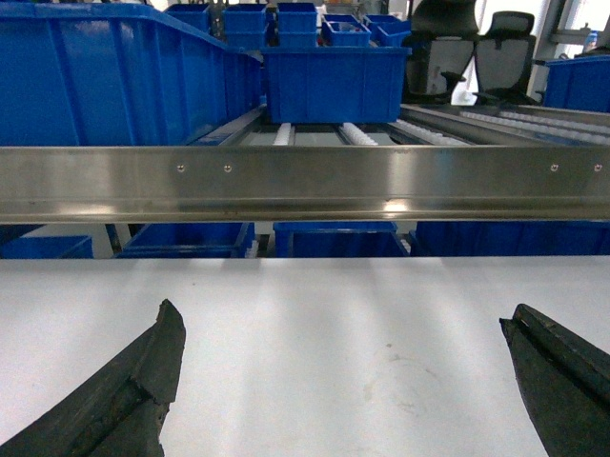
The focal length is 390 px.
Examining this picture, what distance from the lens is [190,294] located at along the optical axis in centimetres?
51.0

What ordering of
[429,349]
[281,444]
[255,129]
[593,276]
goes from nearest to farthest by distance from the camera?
[281,444]
[429,349]
[593,276]
[255,129]

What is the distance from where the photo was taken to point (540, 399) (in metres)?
0.09

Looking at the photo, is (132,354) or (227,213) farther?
(227,213)

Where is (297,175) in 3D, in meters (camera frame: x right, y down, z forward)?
(-0.021, -0.077, 0.488)

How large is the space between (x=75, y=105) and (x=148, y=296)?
0.814 feet

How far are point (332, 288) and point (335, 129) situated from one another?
57.3 centimetres

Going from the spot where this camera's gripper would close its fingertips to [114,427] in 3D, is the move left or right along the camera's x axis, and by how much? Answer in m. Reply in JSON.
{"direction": "left", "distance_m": 0.047}

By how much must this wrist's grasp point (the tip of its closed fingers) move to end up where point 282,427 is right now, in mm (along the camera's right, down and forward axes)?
(-37, 149, 247)

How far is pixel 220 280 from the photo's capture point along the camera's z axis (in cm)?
53.8

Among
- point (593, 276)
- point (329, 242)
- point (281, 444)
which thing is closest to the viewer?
point (281, 444)

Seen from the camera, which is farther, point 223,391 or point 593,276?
point 593,276

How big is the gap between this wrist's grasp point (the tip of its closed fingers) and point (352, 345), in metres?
0.35

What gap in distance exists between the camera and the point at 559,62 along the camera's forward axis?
1256 millimetres

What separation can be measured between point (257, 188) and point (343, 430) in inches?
11.63

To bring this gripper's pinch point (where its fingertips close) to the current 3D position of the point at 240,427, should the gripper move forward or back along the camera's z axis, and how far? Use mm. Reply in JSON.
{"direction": "forward", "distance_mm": 246}

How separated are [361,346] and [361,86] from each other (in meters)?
0.70

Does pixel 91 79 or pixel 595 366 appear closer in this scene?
pixel 595 366

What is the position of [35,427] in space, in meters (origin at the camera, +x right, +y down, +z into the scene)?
(-0.049, 0.033, 0.067)

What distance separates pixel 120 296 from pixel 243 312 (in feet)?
0.56

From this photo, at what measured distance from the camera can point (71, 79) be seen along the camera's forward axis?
440 mm

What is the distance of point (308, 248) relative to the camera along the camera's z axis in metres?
1.29

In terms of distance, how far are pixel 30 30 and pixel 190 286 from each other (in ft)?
1.11

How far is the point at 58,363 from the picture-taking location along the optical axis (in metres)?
0.41

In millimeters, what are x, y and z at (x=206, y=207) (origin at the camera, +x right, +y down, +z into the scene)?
(-139, -39, 500)

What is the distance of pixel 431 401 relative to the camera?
0.37 meters

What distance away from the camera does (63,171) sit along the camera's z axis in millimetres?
465
